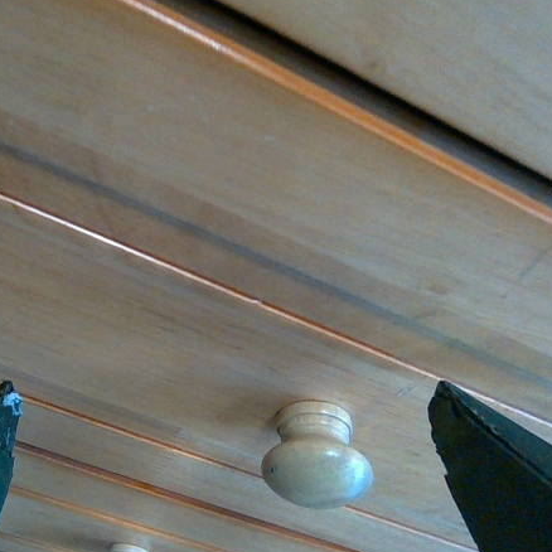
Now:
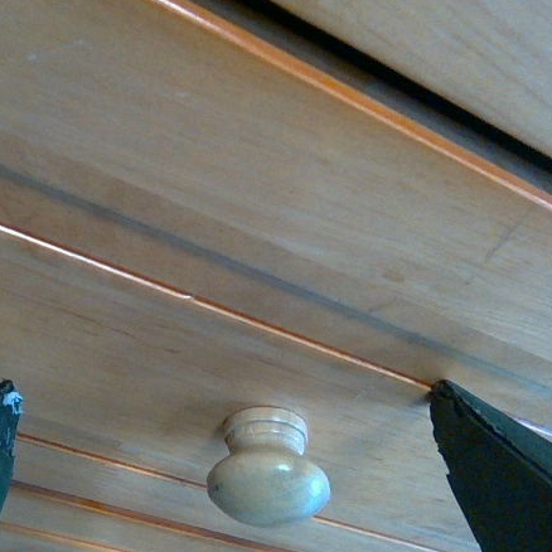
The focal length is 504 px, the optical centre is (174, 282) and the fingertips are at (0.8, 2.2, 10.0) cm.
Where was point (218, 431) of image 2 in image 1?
[270, 422]
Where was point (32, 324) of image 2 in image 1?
[117, 320]
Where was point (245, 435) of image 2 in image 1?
[296, 425]
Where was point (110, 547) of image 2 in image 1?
[156, 529]
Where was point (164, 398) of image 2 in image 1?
[225, 390]
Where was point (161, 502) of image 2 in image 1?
[210, 487]
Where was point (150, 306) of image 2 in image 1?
[222, 308]
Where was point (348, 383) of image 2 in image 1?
[392, 382]
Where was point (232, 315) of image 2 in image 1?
[293, 318]
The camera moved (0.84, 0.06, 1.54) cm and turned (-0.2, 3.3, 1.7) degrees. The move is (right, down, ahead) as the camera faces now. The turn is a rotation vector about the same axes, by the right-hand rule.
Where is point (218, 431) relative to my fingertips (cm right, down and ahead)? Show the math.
In image 1: (270, 422)
Lens distortion: small
Without the rotation = (270, 422) rotated by (0.2, -3.3, -1.7) degrees = (244, 416)
Parallax in x = 244 − 218 = 26 px
Pixels from centre = 244 − 174 = 70 px
Depth = (focal length × move right − pixels from centre × move ahead) / parallax = (504 × 0.84 − 70 × 1.54) / 26 = (423.36 − 107.8) / 26 = 315.56 / 26 = 12.1 cm
Right of the camera = (x − centre x) × depth / focal length = (218 − 174) × 12.1 / 504 = 1.1 cm
Down from the camera = (y − centre y) × depth / focal length = (431 − 282) × 12.1 / 504 = 3.6 cm
Offset = (right, down, depth) − fingertips = (1.1, 3.6, 12.1) − (0.8, 2.2, 10.0) = (0.3, 1.4, 2.1) cm
Would the fingertips close on that exact spot? no
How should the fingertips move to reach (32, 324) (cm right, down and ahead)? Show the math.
In image 1: (117, 320)
Lens distortion: small
Without the rotation = (117, 320) rotated by (0.2, -3.3, -1.7) degrees = (89, 321)
Parallax in x = 89 − 32 = 57 px
Pixels from centre = 89 − 174 = -85 px
Depth = (focal length × move right − pixels from centre × move ahead) / parallax = (504 × 0.84 − (-85) × 1.54) / 57 = (423.36 − (-130.9)) / 57 = 554.26 / 57 = 9.7 cm
Right of the camera = (x − centre x) × depth / focal length = (32 − 174) × 9.7 / 504 = -2.7 cm
Down from the camera = (y − centre y) × depth / focal length = (324 − 282) × 9.7 / 504 = 0.8 cm
Offset = (right, down, depth) − fingertips = (-2.7, 0.8, 9.7) − (0.8, 2.2, 10.0) = (-3.5, -1.4, -0.3) cm
Would the fingertips close on that exact spot? maybe
